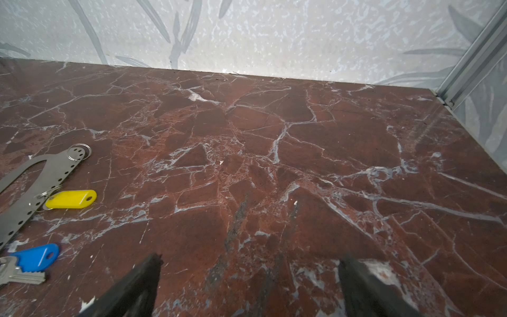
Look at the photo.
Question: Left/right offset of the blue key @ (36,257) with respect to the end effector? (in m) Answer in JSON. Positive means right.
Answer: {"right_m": -0.189}

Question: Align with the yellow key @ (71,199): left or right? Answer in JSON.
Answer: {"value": "left"}

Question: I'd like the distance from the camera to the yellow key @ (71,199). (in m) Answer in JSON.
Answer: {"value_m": 0.195}

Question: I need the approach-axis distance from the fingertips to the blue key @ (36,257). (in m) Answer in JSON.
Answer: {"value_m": 0.047}

